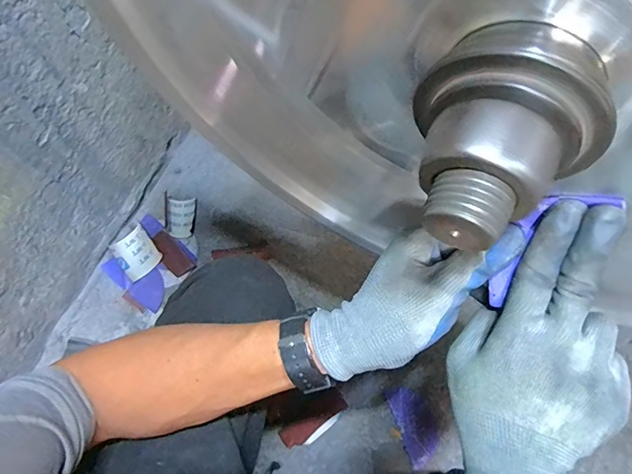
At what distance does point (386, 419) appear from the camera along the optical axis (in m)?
0.784

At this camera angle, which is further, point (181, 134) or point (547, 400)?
point (181, 134)

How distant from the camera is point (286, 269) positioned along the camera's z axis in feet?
2.892

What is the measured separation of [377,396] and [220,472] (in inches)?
17.87

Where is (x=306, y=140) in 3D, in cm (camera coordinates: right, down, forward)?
(-1.0, -9.8, 43.0)

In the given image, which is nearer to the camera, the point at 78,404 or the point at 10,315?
the point at 78,404

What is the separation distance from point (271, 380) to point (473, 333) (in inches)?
6.08

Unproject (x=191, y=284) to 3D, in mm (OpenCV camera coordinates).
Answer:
(-128, 48, 431)

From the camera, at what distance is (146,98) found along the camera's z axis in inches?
30.70

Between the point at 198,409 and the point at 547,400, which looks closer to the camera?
the point at 547,400

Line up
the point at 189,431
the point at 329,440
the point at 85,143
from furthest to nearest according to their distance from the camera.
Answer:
the point at 329,440 → the point at 85,143 → the point at 189,431

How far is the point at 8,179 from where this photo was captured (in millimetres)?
575

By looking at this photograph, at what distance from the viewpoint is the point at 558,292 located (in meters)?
0.267

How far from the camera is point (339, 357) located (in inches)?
11.61

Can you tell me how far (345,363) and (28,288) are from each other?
0.626 metres

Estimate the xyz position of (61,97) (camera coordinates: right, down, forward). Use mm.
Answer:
(-363, -199, 601)

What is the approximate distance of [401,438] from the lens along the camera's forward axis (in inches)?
30.40

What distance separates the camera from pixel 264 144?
413 mm

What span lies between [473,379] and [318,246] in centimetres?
60.9

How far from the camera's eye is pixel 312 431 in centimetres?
76.8

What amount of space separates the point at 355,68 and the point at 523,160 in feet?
0.875

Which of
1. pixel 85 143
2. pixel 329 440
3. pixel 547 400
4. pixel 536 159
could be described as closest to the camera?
pixel 536 159

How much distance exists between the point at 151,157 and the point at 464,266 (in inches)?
29.83
